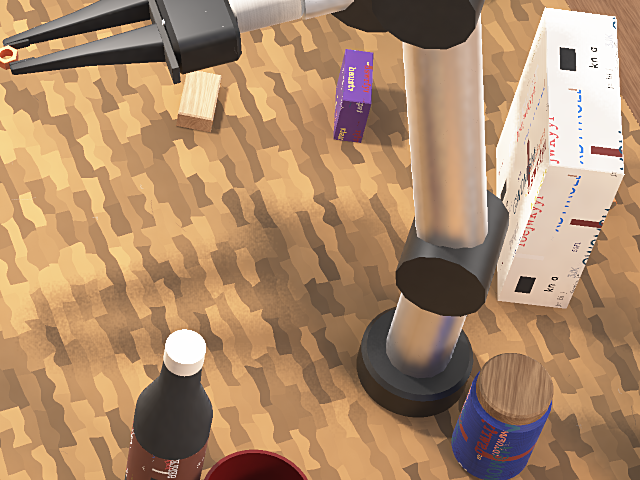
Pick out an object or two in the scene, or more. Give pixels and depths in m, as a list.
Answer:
- bottle [172,416]: 1.648 m
- box [559,157]: 1.798 m

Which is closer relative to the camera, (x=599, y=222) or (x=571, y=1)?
(x=599, y=222)

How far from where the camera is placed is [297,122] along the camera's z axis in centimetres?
204.0

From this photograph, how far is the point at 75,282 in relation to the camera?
6.238 ft

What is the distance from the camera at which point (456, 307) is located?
173.9 centimetres

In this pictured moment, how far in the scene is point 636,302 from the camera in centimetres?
197.7

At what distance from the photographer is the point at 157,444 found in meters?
1.667

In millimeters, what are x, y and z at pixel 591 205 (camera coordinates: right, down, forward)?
(228, -29, 1834)

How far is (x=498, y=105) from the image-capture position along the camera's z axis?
82.20 inches

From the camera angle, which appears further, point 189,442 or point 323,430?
point 323,430

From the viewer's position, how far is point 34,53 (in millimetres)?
2042

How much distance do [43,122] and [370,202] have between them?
1.010ft

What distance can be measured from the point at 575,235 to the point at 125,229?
1.306 feet

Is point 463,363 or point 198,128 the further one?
point 198,128

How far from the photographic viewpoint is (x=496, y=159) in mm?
2047

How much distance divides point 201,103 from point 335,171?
13.8cm

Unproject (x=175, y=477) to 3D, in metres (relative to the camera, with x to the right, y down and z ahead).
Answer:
(-0.113, 0.185, 1.706)

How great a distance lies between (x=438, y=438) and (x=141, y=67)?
1.529ft
